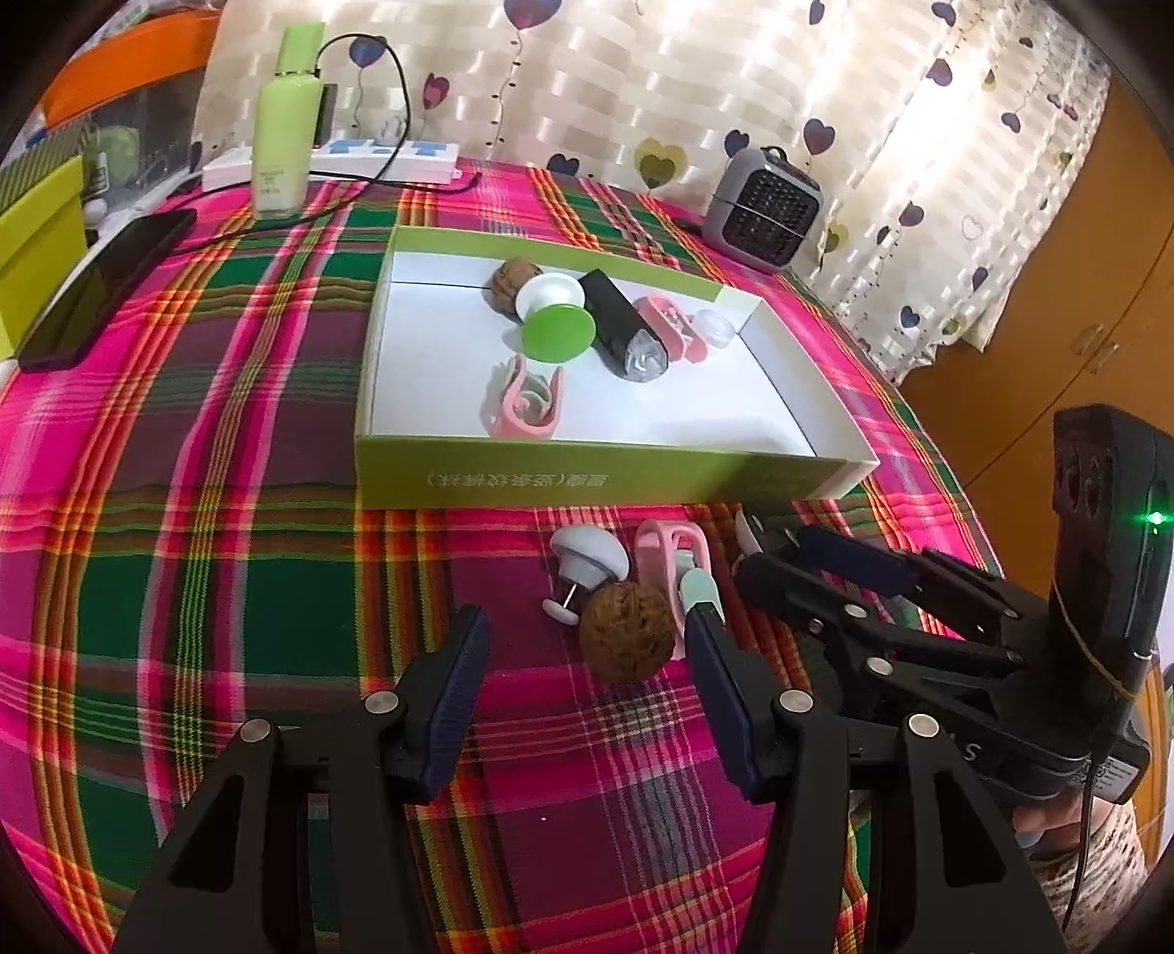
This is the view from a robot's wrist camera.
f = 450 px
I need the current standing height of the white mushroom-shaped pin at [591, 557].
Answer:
2.2cm
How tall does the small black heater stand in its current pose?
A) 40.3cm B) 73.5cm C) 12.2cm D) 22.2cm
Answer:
C
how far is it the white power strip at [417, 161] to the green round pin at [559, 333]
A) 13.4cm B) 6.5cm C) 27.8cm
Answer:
C
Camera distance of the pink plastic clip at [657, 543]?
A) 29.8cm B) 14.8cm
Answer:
B
